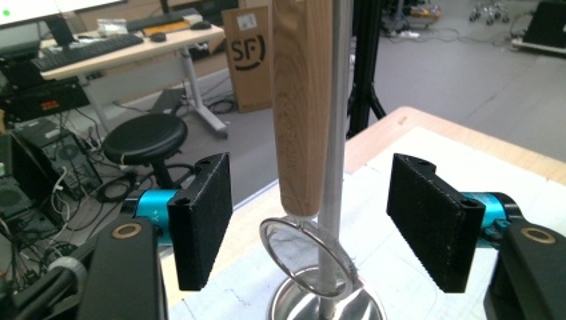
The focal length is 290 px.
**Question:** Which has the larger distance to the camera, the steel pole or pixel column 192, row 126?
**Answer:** pixel column 192, row 126

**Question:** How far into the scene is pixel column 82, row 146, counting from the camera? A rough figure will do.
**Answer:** 1392 millimeters

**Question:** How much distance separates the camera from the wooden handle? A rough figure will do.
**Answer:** 110 millimeters

